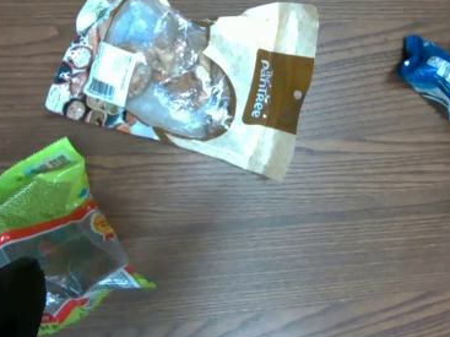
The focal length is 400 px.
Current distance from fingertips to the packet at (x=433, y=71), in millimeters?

362

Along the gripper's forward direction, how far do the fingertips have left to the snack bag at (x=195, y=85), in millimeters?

271

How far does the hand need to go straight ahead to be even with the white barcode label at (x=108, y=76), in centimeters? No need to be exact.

26

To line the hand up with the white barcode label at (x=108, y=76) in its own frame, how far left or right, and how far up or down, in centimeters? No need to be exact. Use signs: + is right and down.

(-12, 3)

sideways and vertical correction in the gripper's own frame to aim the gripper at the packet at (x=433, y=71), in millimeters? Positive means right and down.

(182, 38)

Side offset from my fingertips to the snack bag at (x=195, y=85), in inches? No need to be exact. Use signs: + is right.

-2

